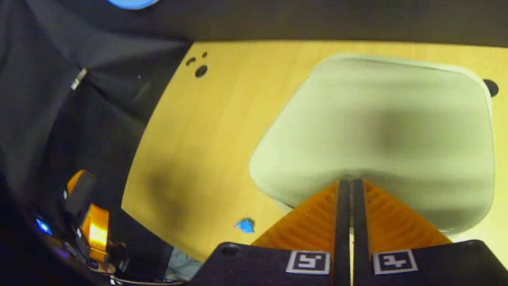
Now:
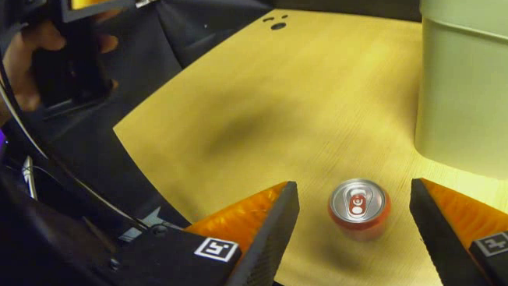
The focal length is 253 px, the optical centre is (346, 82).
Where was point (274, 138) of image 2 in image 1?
[238, 207]
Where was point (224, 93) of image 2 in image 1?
[184, 166]
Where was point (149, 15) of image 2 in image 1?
[86, 88]
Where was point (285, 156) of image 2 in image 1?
[251, 221]
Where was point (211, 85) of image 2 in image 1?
[172, 158]
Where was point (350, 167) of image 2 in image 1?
hidden
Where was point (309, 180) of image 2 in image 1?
hidden
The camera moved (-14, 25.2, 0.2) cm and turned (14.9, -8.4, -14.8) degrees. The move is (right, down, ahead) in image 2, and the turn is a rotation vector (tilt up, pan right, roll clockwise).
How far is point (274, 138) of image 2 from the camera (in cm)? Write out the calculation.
Same point in image 1: (238, 207)
Lens distortion: too large to triangulate
Estimated depth ≈ 39.7 cm
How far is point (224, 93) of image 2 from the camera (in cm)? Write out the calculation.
Same point in image 1: (184, 166)
Lens distortion: too large to triangulate
Estimated depth ≈ 52.1 cm
